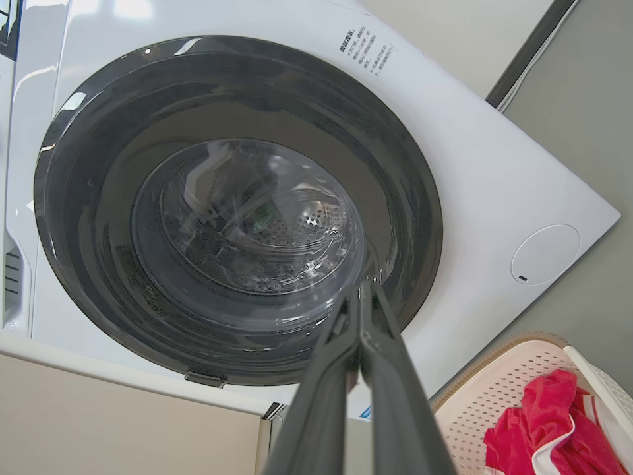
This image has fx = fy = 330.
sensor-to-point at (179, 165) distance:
16.3in
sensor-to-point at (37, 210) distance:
15.8in
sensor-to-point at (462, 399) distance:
17.0in
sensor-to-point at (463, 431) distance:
17.3in
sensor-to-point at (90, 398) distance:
55.6in
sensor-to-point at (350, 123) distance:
14.2in
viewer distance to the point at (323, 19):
13.2in
